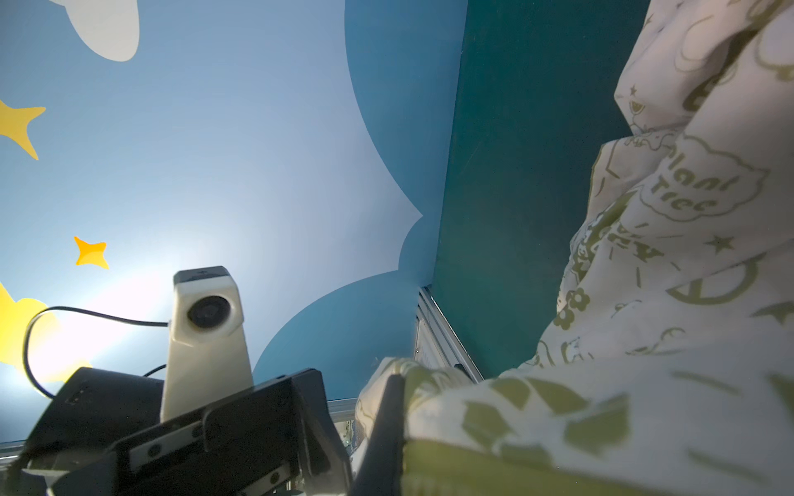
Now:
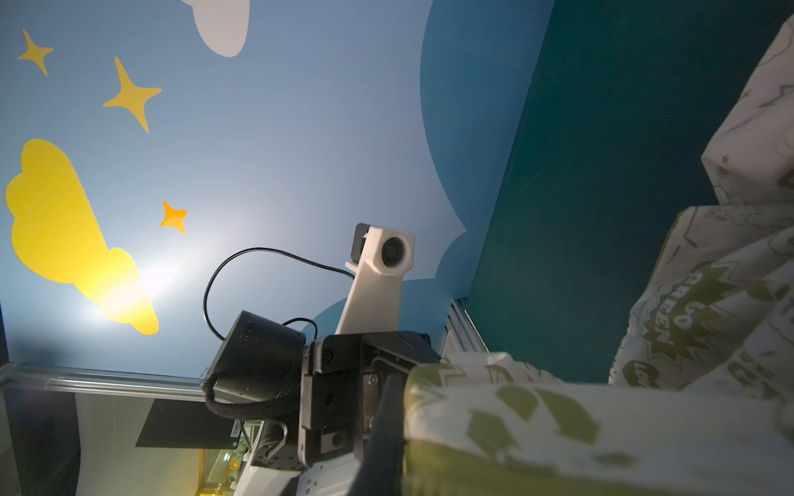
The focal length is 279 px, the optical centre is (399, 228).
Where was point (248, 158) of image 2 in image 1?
[169, 174]
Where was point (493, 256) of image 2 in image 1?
[449, 237]
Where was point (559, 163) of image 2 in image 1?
[494, 130]
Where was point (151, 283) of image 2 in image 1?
[78, 331]
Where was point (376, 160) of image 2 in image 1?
[314, 156]
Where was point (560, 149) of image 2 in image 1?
[493, 116]
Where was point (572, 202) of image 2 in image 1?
[510, 168]
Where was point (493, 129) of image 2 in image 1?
[432, 107]
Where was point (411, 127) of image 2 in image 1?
[346, 116]
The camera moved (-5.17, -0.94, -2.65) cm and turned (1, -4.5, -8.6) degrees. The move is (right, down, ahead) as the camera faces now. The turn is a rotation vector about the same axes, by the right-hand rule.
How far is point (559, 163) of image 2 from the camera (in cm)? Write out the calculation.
Same point in image 1: (494, 130)
Lens distortion: small
With the camera's turn undone = (494, 130) rotated by (-1, 4.5, 8.6) degrees = (532, 150)
Shift in x = 532 − 559 = -27 px
Pixels from centre = 532 − 399 = 133 px
Depth = (focal length × move right − pixels from centre × move ahead) ÷ shift = (279 × (-5.17) − 133 × (-2.65)) ÷ (-27) = (-1442.43 − (-352.45)) ÷ (-27) = -1089.98 ÷ (-27) = 40.4 cm
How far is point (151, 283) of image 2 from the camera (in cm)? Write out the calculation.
Same point in image 1: (78, 331)
Lens distortion: small
With the camera's turn undone = (78, 331) rotated by (-1, 4.5, 8.6) degrees = (113, 284)
Shift in x = 113 − 151 = -38 px
Pixels from centre = 113 − 399 = -286 px
Depth = (focal length × move right − pixels from centre × move ahead) ÷ shift = (279 × (-5.17) − (-286) × (-2.65)) ÷ (-38) = (-1442.43 − 757.9) ÷ (-38) = -2200.33 ÷ (-38) = 57.9 cm
